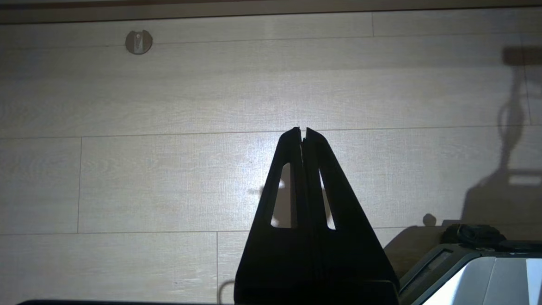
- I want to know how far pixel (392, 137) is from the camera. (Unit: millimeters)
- 603 mm
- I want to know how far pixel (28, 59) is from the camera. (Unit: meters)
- 0.651 m
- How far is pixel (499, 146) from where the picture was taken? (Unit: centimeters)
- 59.3 cm
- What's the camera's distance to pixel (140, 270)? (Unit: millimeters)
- 598 mm
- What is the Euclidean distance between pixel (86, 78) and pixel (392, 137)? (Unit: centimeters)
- 65.2 cm
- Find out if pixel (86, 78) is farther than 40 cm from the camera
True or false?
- true
